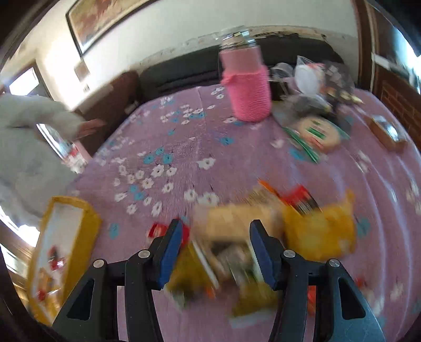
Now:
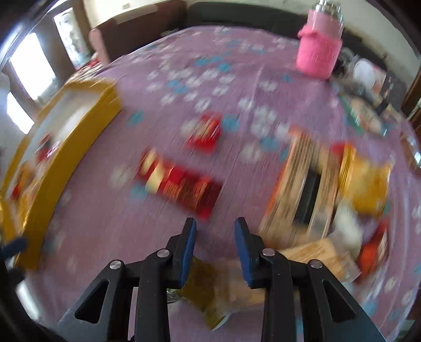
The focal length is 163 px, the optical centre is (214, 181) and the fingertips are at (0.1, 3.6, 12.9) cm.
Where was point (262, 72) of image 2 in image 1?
[200, 147]
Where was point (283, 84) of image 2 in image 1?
[223, 149]
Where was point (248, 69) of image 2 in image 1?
[188, 150]
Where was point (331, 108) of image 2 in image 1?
[276, 150]
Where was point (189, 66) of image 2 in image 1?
[140, 167]
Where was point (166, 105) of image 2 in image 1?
[132, 214]
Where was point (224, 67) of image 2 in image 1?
[167, 158]
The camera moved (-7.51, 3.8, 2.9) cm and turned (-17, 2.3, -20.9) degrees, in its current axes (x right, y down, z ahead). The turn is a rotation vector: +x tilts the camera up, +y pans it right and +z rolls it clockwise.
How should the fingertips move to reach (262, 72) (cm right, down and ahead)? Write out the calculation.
Same point in image 1: (200, 147)
Lens distortion: too large to triangulate
Estimated depth: about 21.8 cm
Right of the camera: about 8.0 cm
Down from the camera: about -18.2 cm
From the fingertips = (right, down, depth) - fingertips = (8.0, -18.2, 21.8) - (0.1, 3.6, 12.9) = (7.9, -21.8, 8.9) cm
Is that point where the fingertips would close? no
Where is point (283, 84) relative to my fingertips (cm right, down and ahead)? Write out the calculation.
Same point in image 1: (223, 149)
Lens distortion: too large to triangulate
Estimated depth: about 20.6 cm
Right of the camera: about 10.8 cm
Down from the camera: about -15.2 cm
From the fingertips = (right, down, depth) - fingertips = (10.8, -15.2, 20.6) - (0.1, 3.6, 12.9) = (10.7, -18.8, 7.7) cm
Is that point where the fingertips would close? no
